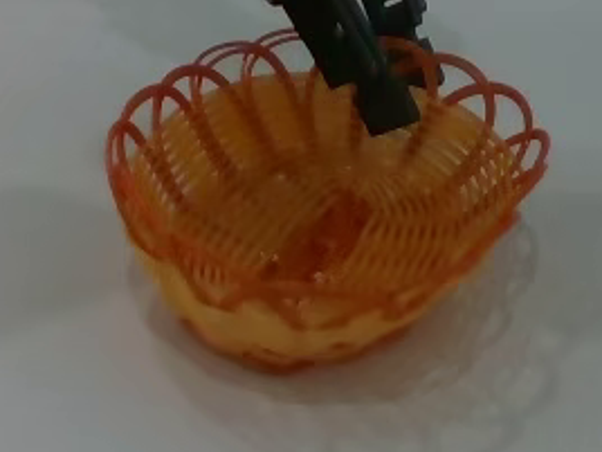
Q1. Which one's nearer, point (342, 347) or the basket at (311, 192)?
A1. point (342, 347)

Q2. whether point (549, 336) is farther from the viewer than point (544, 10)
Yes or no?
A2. No

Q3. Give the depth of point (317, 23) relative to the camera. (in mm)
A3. 421

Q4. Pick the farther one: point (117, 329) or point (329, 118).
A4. point (329, 118)

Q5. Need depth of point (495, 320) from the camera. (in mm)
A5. 437

